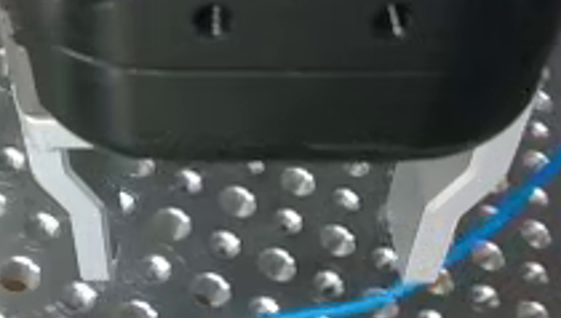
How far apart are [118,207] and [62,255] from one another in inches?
0.77

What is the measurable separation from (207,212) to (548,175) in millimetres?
112

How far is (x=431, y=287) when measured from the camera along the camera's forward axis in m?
0.215

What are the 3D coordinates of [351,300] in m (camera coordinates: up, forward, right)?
(-0.035, 0.203, 0.018)

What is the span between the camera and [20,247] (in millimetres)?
179

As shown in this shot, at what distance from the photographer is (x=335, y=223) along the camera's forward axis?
0.710 ft

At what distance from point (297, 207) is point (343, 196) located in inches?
0.61

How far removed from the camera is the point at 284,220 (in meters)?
0.211

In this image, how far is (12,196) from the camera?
186 mm

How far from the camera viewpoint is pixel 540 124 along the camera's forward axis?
27.2 centimetres

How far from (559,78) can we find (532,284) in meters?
0.089

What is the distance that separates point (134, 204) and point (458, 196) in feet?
0.271

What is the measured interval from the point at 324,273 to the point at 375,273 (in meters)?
0.015

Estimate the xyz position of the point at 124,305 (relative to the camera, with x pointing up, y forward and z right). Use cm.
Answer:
(-3.3, 18.0, -3.5)

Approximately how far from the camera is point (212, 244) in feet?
0.651

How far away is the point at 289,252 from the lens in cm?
20.6

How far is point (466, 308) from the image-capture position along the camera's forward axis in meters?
0.215

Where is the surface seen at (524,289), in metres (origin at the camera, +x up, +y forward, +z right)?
(-0.036, 0.227, 0.066)
